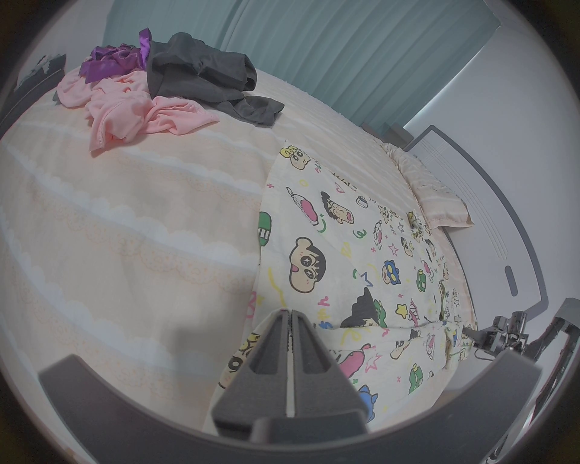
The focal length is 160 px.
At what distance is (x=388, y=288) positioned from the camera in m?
0.186

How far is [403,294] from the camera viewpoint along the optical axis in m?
0.196

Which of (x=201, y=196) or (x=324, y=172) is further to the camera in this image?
(x=324, y=172)

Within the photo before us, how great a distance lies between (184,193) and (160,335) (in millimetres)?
111

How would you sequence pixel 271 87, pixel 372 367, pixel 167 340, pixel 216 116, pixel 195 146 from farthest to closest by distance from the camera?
pixel 271 87
pixel 216 116
pixel 195 146
pixel 372 367
pixel 167 340

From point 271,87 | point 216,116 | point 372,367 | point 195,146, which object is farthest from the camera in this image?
point 271,87

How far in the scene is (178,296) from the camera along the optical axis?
84 millimetres

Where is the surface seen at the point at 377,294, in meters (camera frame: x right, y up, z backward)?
(0.105, -0.074, -0.163)

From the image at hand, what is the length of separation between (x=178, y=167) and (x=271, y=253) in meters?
0.126

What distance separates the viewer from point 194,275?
0.096 m

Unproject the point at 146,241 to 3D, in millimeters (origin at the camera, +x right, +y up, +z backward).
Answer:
(-102, -7, -89)

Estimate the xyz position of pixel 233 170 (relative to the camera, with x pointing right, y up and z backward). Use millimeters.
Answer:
(-61, 67, -160)

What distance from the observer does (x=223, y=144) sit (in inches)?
6.92

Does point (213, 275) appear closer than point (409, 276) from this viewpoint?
Yes

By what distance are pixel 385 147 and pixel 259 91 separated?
0.878 metres

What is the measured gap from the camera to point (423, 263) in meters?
0.299

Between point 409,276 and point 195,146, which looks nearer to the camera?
point 195,146

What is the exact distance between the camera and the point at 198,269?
99mm

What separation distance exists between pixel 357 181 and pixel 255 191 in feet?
0.817

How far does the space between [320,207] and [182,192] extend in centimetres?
15.1

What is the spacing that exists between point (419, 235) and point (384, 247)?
0.700 feet

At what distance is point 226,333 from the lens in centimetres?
8.7

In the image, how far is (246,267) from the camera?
0.117 m
